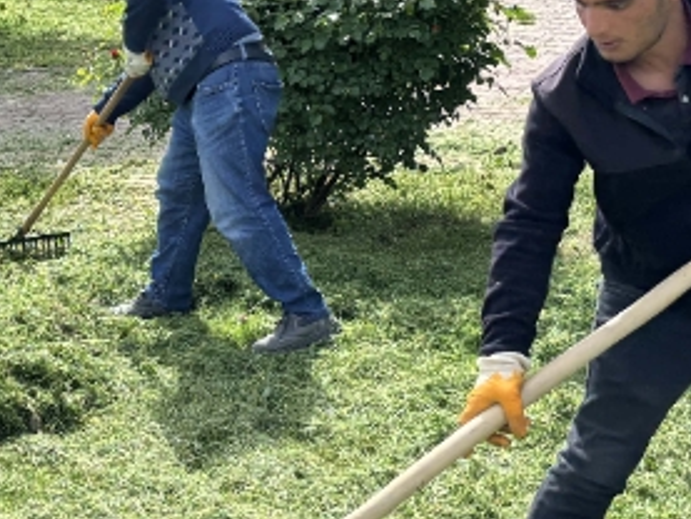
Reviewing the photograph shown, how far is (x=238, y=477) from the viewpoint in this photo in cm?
483

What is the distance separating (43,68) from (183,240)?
748 centimetres

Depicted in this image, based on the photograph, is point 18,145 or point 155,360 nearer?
point 155,360

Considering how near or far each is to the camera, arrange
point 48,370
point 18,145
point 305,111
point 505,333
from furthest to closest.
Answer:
point 18,145
point 305,111
point 48,370
point 505,333

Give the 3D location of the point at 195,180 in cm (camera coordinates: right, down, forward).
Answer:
(-61, -32, 648)

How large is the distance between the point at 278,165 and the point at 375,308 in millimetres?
1365

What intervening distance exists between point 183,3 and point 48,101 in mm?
6108

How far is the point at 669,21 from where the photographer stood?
3340mm

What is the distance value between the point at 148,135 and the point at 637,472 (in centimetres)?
386

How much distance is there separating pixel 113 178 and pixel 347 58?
2253 millimetres

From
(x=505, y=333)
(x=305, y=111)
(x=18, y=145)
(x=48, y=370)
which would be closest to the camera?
(x=505, y=333)

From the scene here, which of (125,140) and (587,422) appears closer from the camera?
(587,422)

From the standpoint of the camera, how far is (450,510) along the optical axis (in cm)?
457

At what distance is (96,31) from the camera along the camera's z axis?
1574 centimetres

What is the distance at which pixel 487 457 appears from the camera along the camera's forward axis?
4996mm

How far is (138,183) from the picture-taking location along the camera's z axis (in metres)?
9.04

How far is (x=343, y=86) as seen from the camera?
7345mm

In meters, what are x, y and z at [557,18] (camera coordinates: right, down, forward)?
(2.12, -2.42, 16.43)

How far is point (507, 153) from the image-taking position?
9903 mm

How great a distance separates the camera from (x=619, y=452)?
3555 mm

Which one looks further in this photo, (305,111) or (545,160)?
(305,111)

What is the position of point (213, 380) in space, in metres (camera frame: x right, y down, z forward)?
(-0.48, 0.44, 5.73)

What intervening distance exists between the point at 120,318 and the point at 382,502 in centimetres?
328
